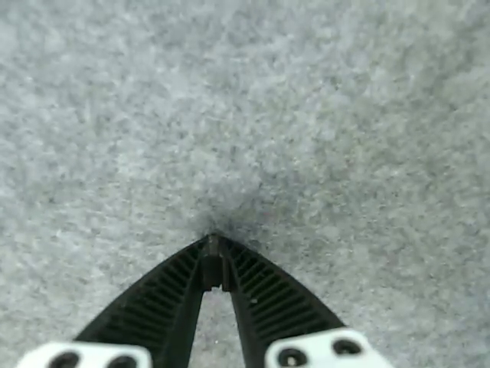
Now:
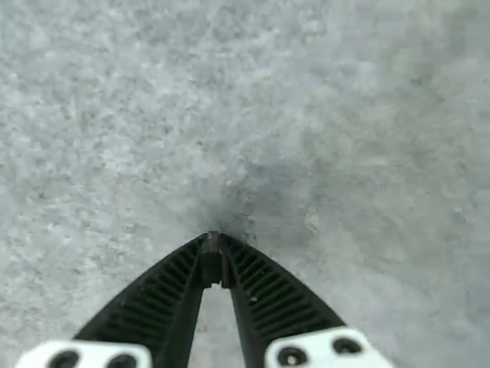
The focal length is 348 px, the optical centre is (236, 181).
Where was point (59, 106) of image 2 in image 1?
[74, 109]
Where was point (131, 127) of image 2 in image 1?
[146, 131]
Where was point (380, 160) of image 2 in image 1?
[392, 167]
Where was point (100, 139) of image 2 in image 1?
[115, 143]
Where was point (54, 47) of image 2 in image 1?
[70, 50]
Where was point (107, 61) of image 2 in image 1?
[122, 65]
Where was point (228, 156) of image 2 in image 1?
[243, 162]
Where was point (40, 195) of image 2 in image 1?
[50, 200]
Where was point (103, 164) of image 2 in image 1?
[116, 169]
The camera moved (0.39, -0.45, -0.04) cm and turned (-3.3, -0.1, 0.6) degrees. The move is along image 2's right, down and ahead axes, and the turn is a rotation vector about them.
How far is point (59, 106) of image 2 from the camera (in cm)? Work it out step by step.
Match in image 1: (74, 109)
Lens distortion: small
Corrected for the turn = (74, 109) rotated by (3.3, 0.1, -0.6) degrees = (72, 90)
Parallax in y = 90 − 106 = -16 px
Pixels from centre = 90 − 181 = -91 px
Depth = (focal length × move down − pixels from centre × move ahead) / parallax = (348 × (-0.45) − (-91) × (-0.04)) / (-16) = (-156.6 − 3.64) / (-16) = -160.24 / (-16) = 10.0 cm
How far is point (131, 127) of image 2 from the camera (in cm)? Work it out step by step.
Match in image 1: (146, 131)
Lens distortion: small
Corrected for the turn = (146, 131) rotated by (3.3, 0.1, -0.6) degrees = (145, 111)
Parallax in y = 111 − 127 = -16 px
Pixels from centre = 111 − 181 = -70 px
Depth = (focal length × move down − pixels from centre × move ahead) / parallax = (348 × (-0.45) − (-70) × (-0.04)) / (-16) = (-156.6 − 2.8) / (-16) = -159.4 / (-16) = 10.0 cm
